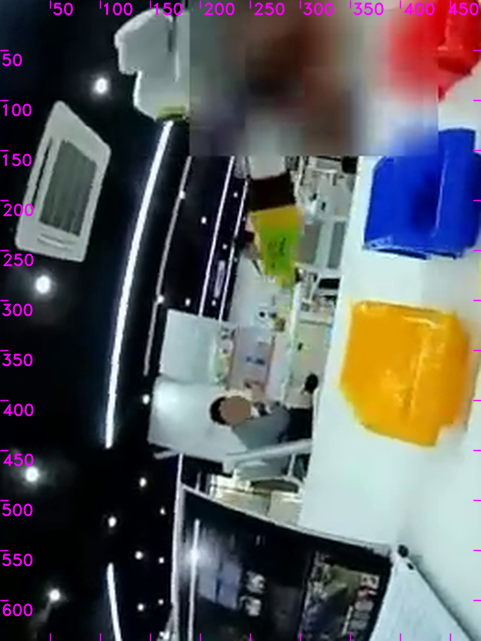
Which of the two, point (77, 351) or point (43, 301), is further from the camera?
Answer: Point (77, 351)
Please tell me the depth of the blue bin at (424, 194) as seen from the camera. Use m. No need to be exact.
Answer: 0.4 metres
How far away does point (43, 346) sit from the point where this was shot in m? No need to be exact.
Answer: 2.9 metres
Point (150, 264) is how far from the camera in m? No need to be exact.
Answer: 4.9 metres
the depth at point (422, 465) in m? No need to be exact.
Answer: 0.3 metres
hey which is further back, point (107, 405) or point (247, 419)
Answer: Point (107, 405)
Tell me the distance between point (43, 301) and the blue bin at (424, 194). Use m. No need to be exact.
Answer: 2.9 metres
